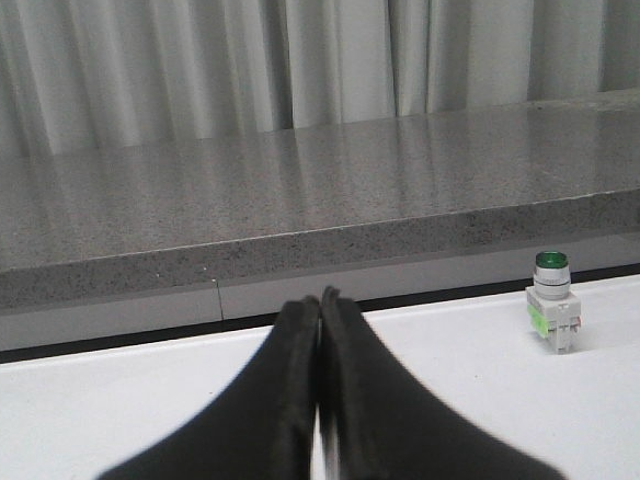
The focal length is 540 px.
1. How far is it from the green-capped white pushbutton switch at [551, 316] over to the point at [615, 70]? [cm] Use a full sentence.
The actual distance between the green-capped white pushbutton switch at [551, 316] and the point at [615, 70] is close to 95.4 centimeters.
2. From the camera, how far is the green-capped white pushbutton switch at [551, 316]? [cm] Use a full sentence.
In camera coordinates, the green-capped white pushbutton switch at [551, 316] has a depth of 44.3 centimeters.
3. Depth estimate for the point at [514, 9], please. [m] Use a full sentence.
Looking through the camera, the point at [514, 9] is about 1.076 meters away.
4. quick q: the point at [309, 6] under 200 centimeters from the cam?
Yes.
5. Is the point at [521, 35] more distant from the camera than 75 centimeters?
Yes.
